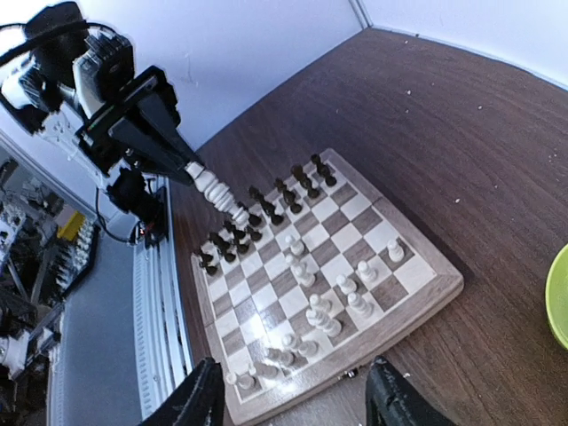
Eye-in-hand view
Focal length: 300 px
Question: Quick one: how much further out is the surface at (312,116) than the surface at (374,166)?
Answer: 15.7 centimetres

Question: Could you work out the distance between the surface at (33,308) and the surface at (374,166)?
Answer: 368.0 centimetres

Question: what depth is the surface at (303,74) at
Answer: 72.8 centimetres

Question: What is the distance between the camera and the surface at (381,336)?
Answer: 26.1 centimetres

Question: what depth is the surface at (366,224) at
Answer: 34.2 centimetres

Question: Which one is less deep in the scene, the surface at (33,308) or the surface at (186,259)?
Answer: the surface at (186,259)

